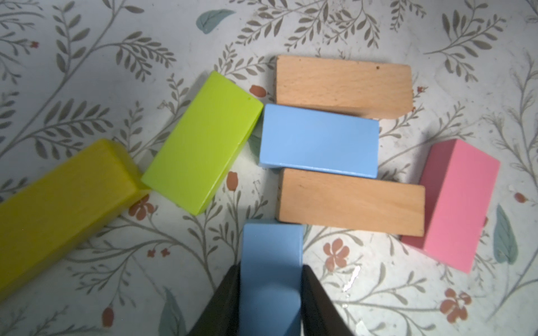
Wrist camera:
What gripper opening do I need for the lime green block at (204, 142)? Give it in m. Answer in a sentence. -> The width of the lime green block at (204, 142) is 0.031 m.
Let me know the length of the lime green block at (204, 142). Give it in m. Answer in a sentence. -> Based on the photo, the length of the lime green block at (204, 142) is estimated at 0.060 m.
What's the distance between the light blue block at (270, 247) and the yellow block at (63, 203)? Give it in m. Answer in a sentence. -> In the real scene, the light blue block at (270, 247) and the yellow block at (63, 203) are separated by 0.092 m, point to point.
